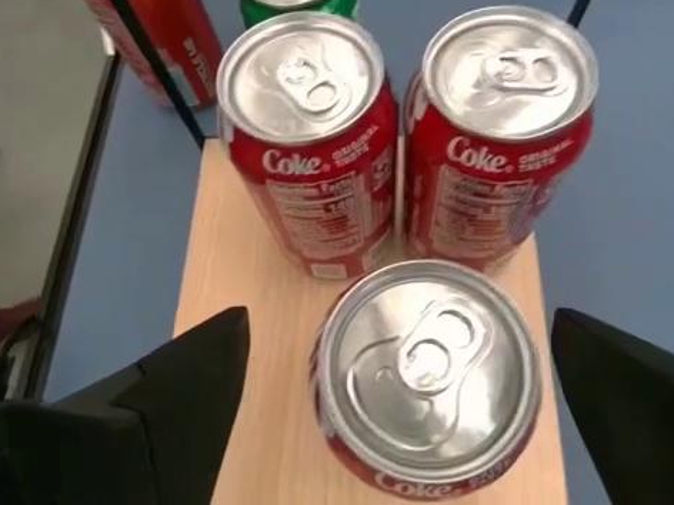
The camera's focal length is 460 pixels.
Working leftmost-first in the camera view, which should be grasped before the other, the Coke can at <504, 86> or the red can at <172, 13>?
the red can
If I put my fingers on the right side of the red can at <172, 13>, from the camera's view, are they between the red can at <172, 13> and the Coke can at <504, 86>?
yes
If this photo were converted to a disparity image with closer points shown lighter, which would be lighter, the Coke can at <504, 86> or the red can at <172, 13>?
the Coke can
